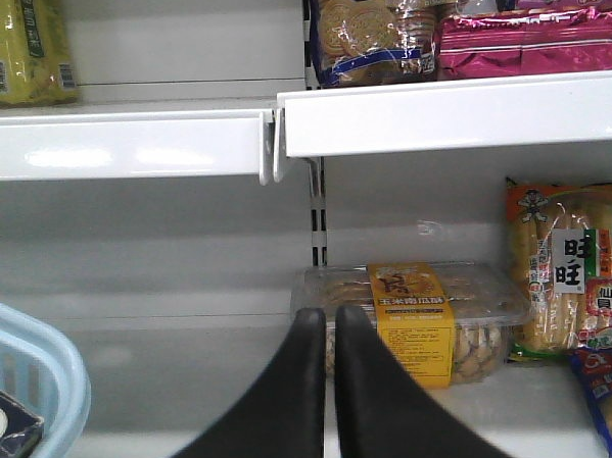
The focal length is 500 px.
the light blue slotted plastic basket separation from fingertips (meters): 0.248
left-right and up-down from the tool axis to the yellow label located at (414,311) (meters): right: 0.091 / down: 0.196
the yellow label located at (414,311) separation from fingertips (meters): 0.397
